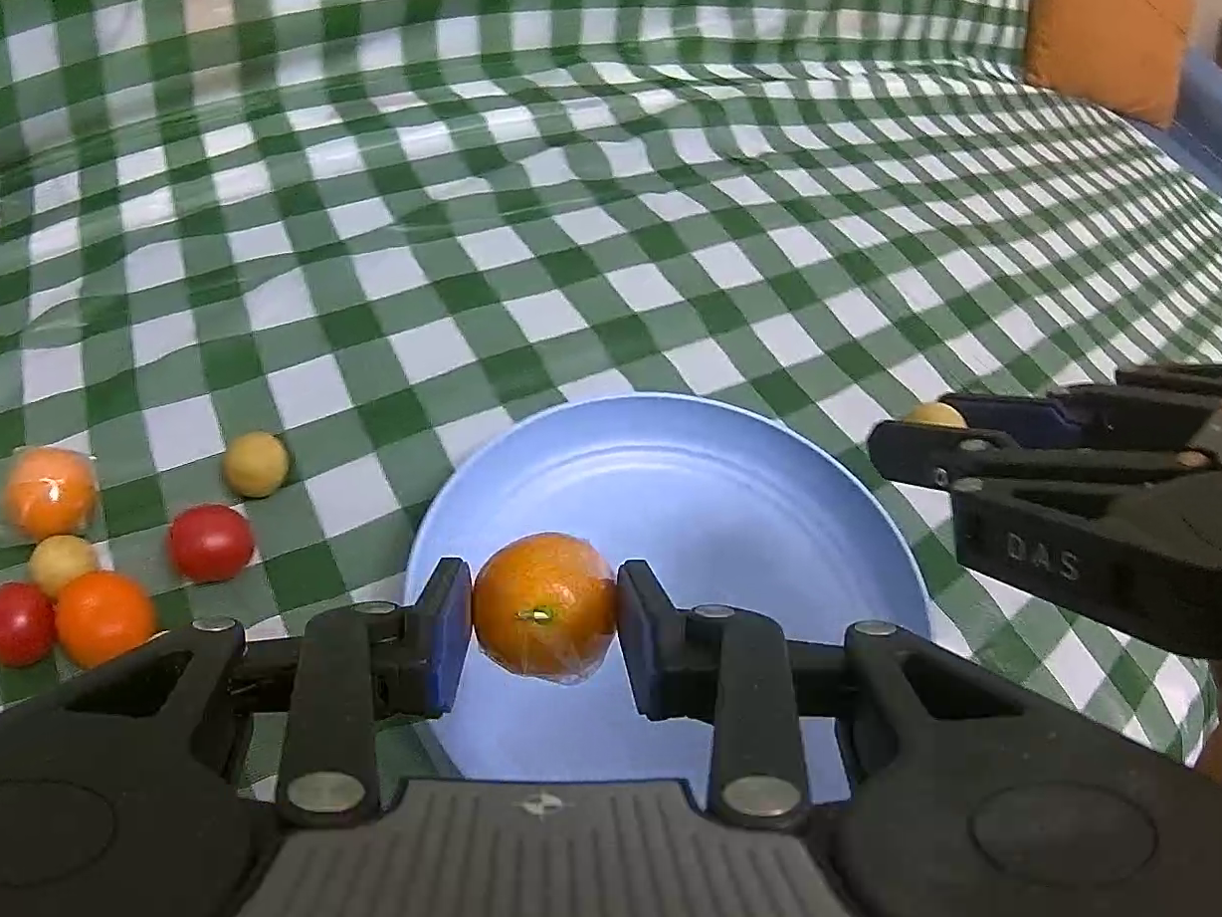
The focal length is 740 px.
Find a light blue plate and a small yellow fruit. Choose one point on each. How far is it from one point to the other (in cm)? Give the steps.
Light blue plate: at (742, 513), depth ≈ 30.5 cm
Small yellow fruit: at (256, 458), depth ≈ 28.5 cm
Gap across the image ≈ 20.3 cm
Depth gap = 30.5 - 28.5 = 2.0 cm
Straight-line distance = sqrt(gap across the image^2 + depth gap^2) = sqrt(20.3^2 + 2.0^2) = 20.4 cm
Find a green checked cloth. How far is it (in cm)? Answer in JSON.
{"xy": [377, 99], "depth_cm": 49.2}
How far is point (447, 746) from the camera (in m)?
0.20
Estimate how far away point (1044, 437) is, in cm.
18.8
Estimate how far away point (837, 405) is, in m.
0.36
